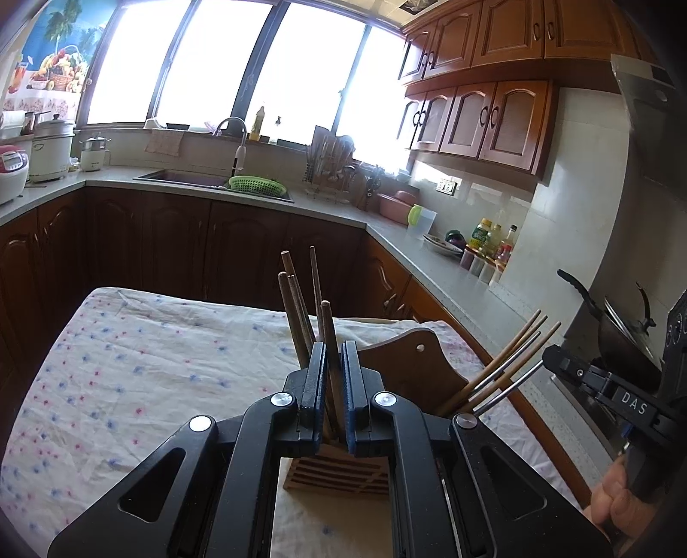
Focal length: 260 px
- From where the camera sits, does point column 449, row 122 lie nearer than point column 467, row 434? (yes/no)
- No.
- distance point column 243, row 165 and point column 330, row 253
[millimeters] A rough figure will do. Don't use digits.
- Eight hundred ten millimetres.
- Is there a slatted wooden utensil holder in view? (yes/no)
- Yes.
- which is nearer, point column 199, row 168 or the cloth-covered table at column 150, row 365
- The cloth-covered table at column 150, row 365.
